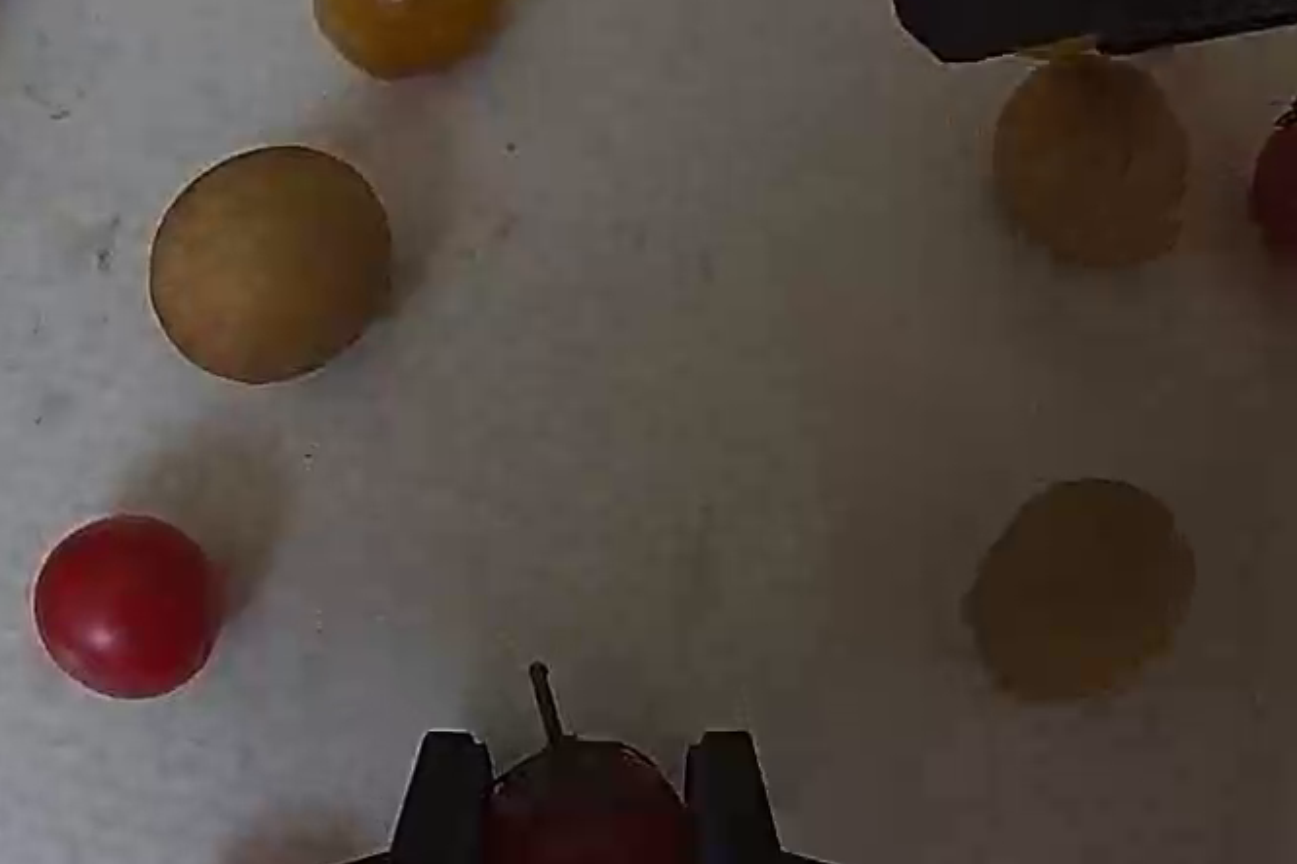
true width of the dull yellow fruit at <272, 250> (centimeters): 3
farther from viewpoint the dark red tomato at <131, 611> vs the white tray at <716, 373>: white tray
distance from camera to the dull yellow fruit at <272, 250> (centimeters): 12
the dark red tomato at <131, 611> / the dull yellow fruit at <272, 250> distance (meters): 0.04
